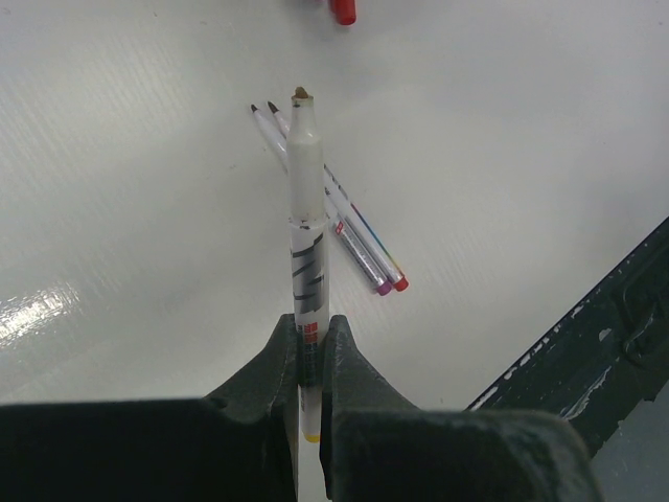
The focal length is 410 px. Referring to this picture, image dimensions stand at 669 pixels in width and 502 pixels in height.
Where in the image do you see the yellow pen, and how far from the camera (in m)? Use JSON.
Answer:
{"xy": [305, 208], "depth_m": 0.094}

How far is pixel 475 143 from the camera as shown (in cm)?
29.2

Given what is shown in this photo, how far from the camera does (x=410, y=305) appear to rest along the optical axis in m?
0.266

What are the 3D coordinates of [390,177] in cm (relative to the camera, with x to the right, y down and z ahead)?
(3.2, -4.9, 26.1)

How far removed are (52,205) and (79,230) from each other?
15 millimetres

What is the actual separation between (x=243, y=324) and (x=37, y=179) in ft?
0.383

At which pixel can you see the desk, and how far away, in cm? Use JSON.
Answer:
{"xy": [125, 158], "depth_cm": 19.6}

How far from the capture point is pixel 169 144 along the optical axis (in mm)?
204

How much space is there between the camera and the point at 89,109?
0.189 metres

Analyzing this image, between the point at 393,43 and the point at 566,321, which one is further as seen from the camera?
the point at 566,321

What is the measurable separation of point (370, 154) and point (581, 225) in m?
0.209

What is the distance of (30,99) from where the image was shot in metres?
0.180

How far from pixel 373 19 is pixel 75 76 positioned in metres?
0.174

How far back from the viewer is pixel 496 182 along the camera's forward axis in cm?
30.0

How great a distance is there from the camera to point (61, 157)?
0.605ft

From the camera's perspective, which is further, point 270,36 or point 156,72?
point 270,36

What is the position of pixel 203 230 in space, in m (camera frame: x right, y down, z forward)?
(-0.071, -0.012, 0.211)

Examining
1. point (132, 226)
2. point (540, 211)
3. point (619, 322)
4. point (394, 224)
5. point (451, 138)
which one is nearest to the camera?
point (132, 226)

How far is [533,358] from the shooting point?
12.32 inches
